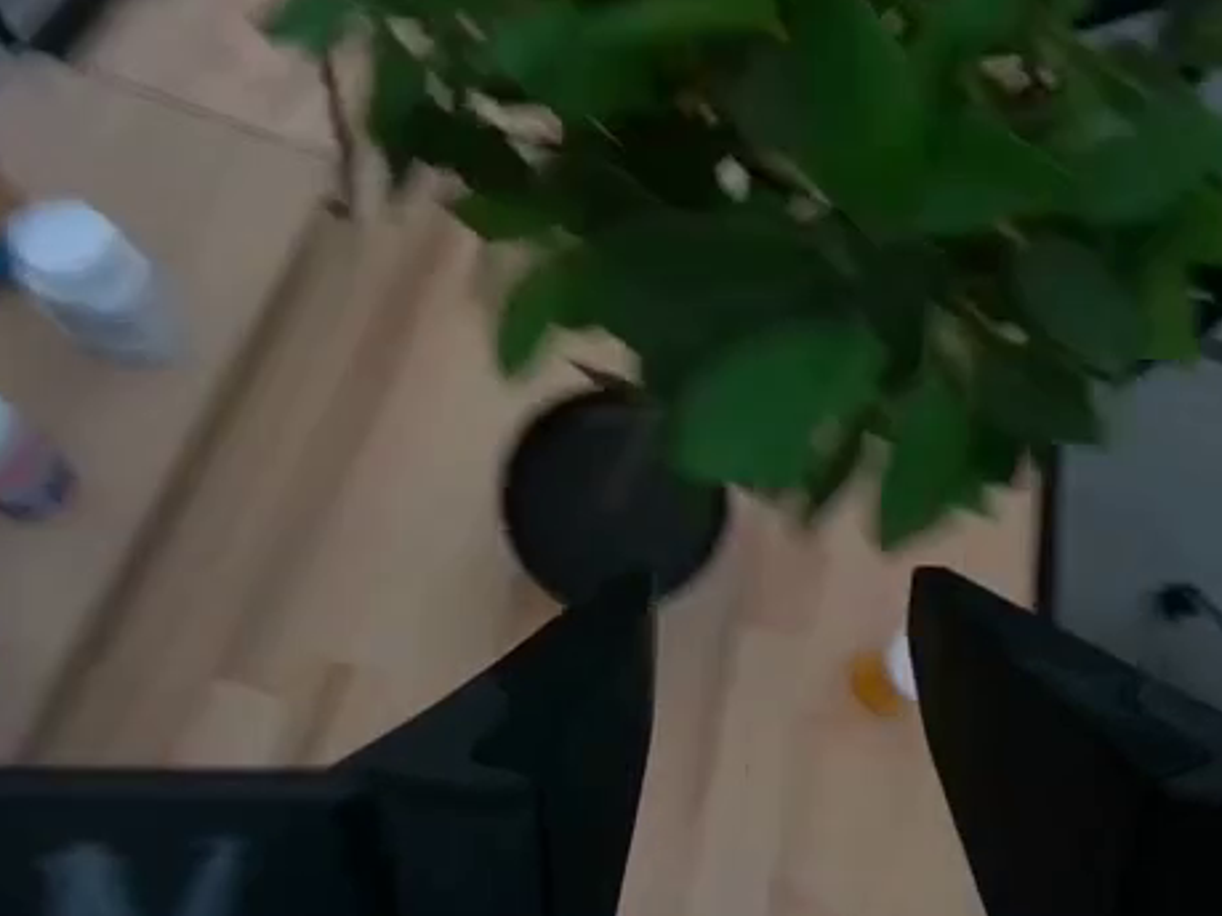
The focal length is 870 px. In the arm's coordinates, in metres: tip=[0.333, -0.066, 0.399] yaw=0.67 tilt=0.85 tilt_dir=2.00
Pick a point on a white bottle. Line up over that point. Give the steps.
White bottle: pixel (86, 272)
Where the gripper would land: (541, 833)
Offset right in the picture ≈ -0.238 m
Offset up in the picture ≈ 0.223 m
Picture right, in the arm's axes = (cos(yaw), sin(yaw)) = (cos(0.67), sin(0.67)) = (0.784, 0.621)
Picture up, in the arm's axes = (-sin(yaw), cos(yaw)) = (-0.621, 0.784)
Move = offset right × picture right + offset up × picture up = -0.238 × (0.784, 0.621) + 0.223 × (-0.621, 0.784) = (-0.325, 0.027) m
New position = tip + move = (0.333, -0.066) + (-0.325, 0.027) = (0.008, -0.039) m
Length of the move = √((-0.325)² + 0.027²) = 0.326 m
Lined up already (within 0.02 m)? 0.326 ≥ 0.02, so no
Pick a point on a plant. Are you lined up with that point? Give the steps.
Plant: pixel (866, 193)
Where the gripper would land: (541, 833)
Offset right in the picture ≈ 0.017 m
Offset up in the picture ≈ 0.080 m
Picture right, in the arm's axes = (cos(yaw), sin(yaw)) = (cos(0.67), sin(0.67)) = (0.784, 0.621)
Picture up, in the arm's axes = (-sin(yaw), cos(yaw)) = (-0.621, 0.784)
Move = offset right × picture right + offset up × picture up = 0.017 × (0.784, 0.621) + 0.080 × (-0.621, 0.784) = (-0.036, 0.073) m
New position = tip + move = (0.333, -0.066) + (-0.036, 0.073) = (0.297, 0.007) m
Length of the move = √((-0.036)² + 0.073²) = 0.081 m
Lined up (within 0.02 m)? 0.081 ≥ 0.02, so no
